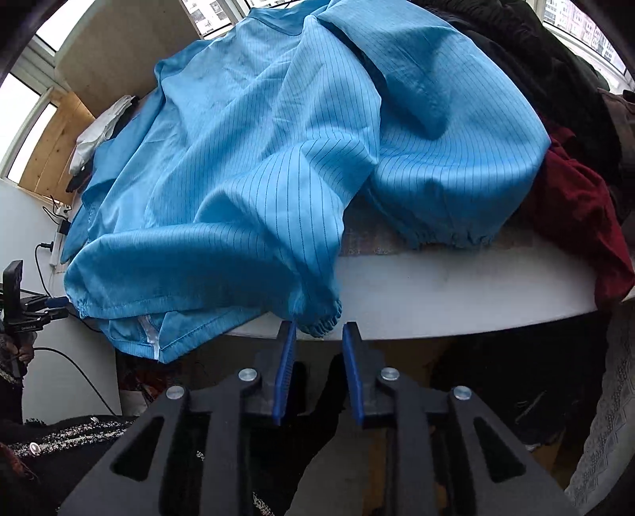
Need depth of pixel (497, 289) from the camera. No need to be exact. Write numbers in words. Fifteen centimetres
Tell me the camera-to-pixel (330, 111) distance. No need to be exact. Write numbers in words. Twelve centimetres
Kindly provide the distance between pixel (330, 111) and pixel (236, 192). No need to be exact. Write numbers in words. Seven centimetres
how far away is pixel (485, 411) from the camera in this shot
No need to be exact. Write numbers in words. Five centimetres
